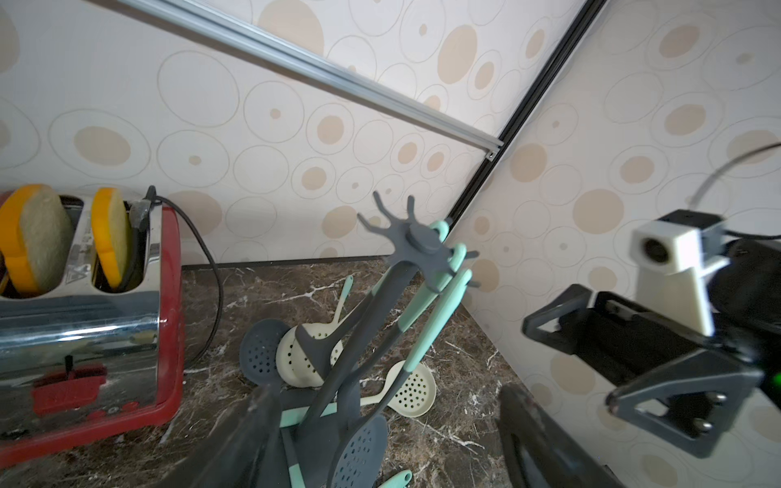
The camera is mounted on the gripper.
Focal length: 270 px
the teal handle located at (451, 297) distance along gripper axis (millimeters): 91
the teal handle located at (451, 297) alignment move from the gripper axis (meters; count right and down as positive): [0.044, 0.029]
